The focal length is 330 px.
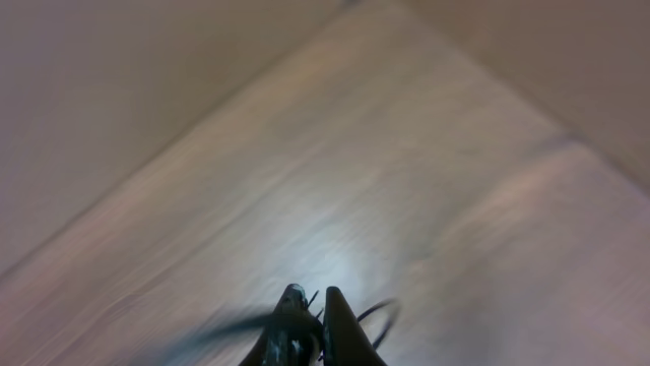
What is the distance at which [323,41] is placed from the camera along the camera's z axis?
21.59 inches

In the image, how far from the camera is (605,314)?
0.380 meters

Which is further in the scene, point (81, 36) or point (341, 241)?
point (341, 241)

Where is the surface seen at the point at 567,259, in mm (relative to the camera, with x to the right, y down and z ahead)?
(301, 96, 401)

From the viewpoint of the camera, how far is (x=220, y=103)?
21.11 inches

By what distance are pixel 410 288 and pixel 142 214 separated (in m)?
0.403

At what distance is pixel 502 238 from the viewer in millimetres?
419

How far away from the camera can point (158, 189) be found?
50.7 cm

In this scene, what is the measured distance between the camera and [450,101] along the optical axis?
485 millimetres

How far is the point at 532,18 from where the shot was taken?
1.265 feet

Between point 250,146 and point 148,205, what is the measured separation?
17.9 cm

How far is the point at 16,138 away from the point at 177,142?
19.5cm

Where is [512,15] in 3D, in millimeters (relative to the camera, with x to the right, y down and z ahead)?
(236, -205, 405)

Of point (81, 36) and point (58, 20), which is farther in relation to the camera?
point (81, 36)

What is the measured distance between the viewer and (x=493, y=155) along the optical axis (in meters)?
0.452

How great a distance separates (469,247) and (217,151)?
1.266 ft

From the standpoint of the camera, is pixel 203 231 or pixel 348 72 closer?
pixel 203 231
